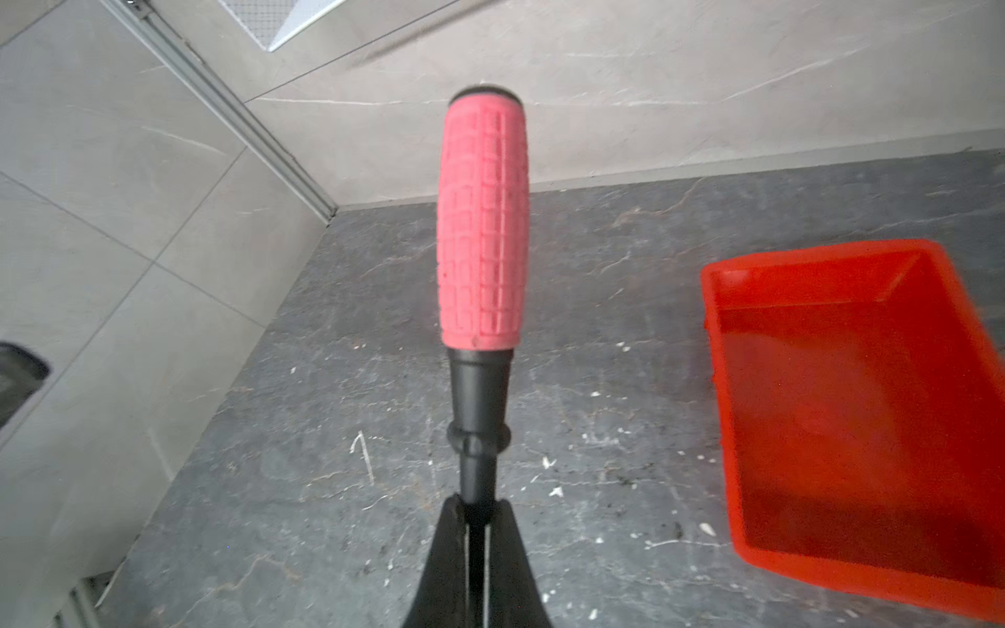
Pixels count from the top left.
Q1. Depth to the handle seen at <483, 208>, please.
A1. about 0.07 m

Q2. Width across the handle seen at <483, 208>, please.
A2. about 0.02 m

